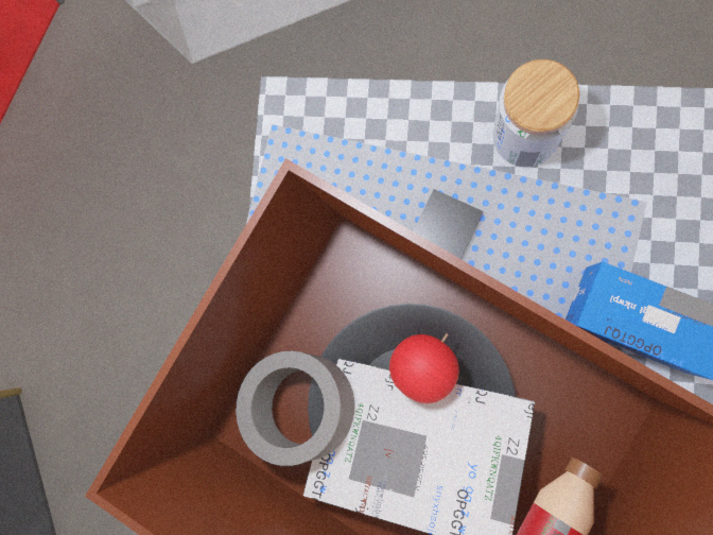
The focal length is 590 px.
- spatial distance the tile located at (448, 222) to the jar located at (535, 111): 0.162 m
- lens-to-jar located at (535, 111) distance: 0.520 m
- the box located at (651, 320) camera distance: 0.539 m
- the book located at (428, 458) vs the spot at pixel (111, 458) nearer: The spot at pixel (111, 458)
